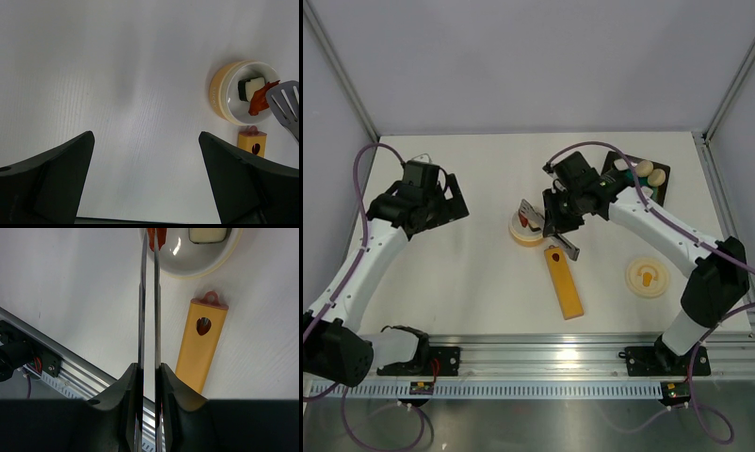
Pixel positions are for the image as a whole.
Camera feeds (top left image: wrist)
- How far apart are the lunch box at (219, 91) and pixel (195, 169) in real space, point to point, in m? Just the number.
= 0.169
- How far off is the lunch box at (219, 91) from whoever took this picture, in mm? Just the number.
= 312
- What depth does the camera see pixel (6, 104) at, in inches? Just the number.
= 11.1
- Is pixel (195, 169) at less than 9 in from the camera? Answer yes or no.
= No
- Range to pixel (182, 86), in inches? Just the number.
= 13.2
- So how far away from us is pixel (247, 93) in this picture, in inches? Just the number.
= 12.8
